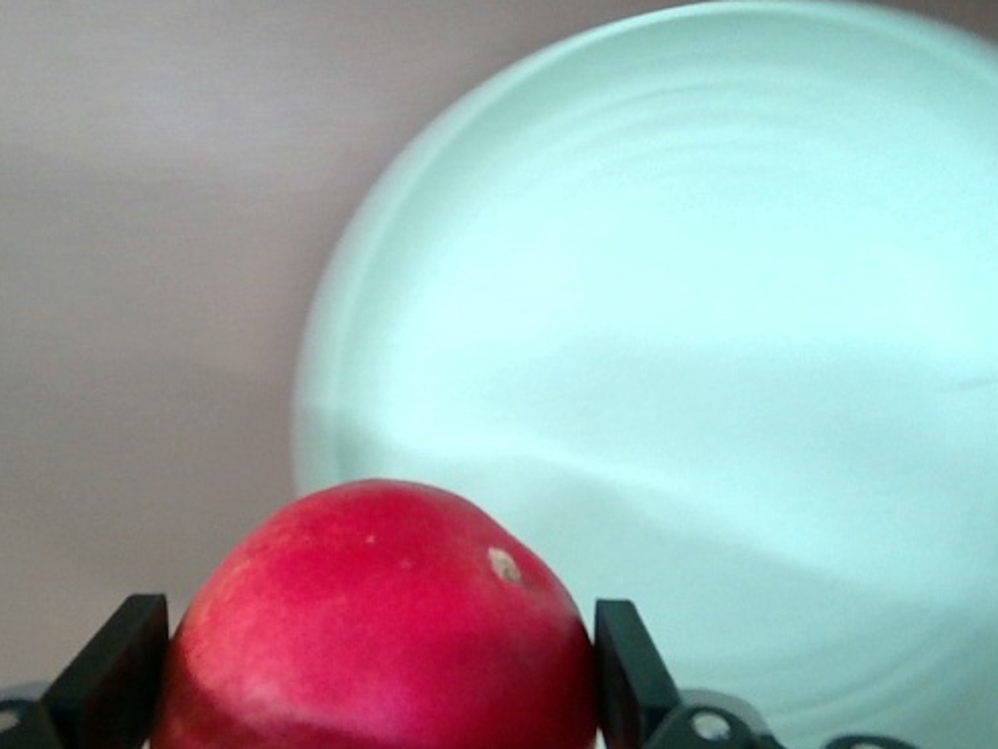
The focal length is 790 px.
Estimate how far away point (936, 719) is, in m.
0.214
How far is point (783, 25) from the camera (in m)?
0.203
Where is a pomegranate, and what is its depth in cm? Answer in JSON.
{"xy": [376, 660], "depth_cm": 12.1}
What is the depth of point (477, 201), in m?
0.224
